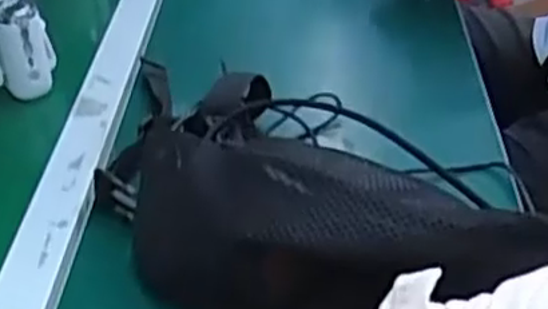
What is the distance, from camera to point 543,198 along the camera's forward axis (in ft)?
2.914

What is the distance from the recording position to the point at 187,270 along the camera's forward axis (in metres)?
0.525

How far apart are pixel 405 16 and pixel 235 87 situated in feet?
1.094

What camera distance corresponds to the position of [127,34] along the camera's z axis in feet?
2.659

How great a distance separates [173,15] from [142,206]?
85.3 cm

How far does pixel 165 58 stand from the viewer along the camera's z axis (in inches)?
56.04

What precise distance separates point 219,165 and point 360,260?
0.373ft

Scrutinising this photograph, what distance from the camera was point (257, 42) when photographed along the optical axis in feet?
4.675

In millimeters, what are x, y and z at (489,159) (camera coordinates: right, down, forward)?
(153, 3, 631)

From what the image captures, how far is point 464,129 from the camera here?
0.664 meters

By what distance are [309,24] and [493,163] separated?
2.679 ft

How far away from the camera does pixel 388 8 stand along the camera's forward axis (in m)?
0.896

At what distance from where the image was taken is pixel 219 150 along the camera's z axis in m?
0.529

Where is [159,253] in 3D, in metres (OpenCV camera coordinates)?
(-0.071, 0.061, 0.532)

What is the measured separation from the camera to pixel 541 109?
3.112ft

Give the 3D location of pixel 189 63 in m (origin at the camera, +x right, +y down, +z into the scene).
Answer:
(-0.144, -0.153, 1.435)

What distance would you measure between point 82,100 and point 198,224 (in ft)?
0.895
